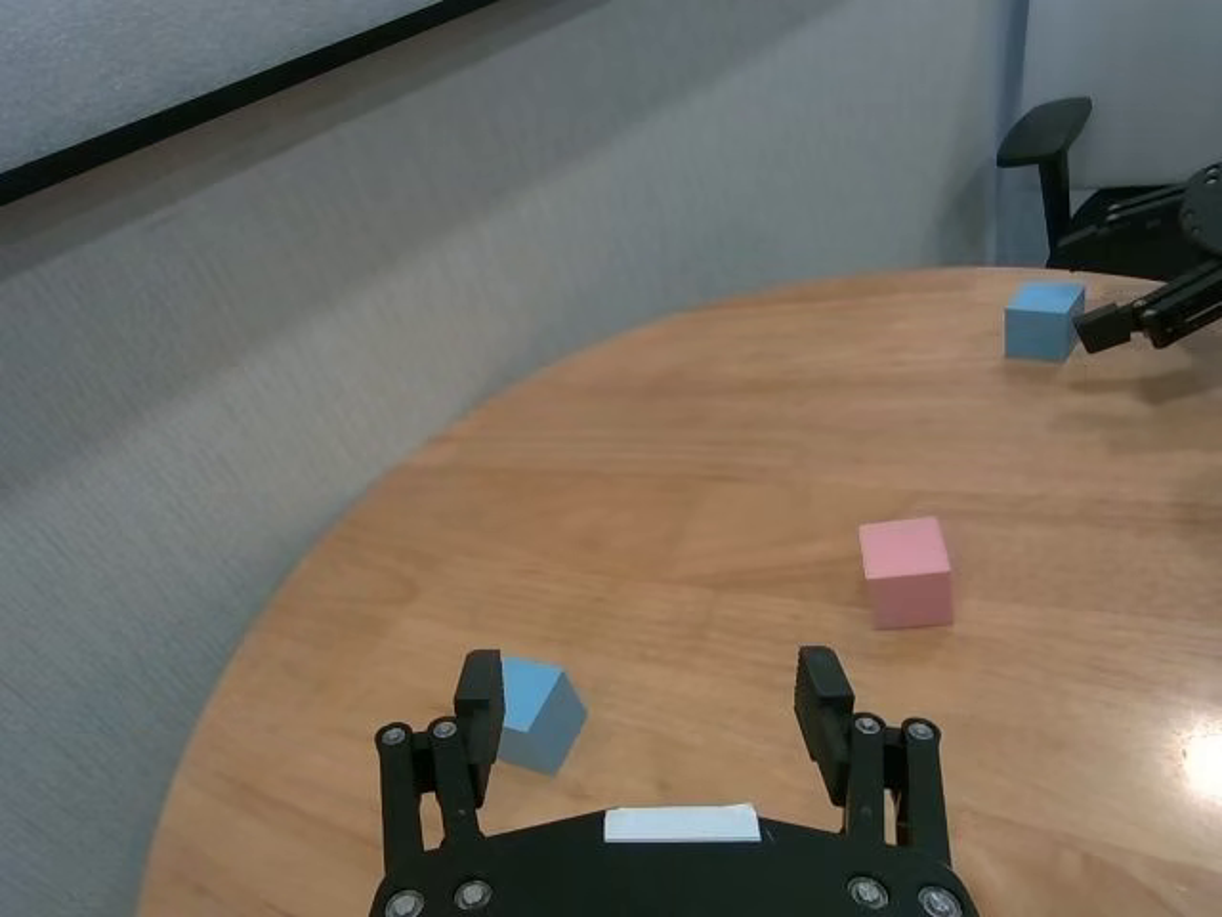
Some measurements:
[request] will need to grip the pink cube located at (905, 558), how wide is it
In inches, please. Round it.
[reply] 1 inch.
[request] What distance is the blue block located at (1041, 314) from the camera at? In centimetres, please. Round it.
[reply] 38 centimetres.
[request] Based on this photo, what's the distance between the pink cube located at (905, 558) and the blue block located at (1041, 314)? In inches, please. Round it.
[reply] 7 inches.
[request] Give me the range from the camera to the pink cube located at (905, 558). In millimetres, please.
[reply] 282 millimetres.
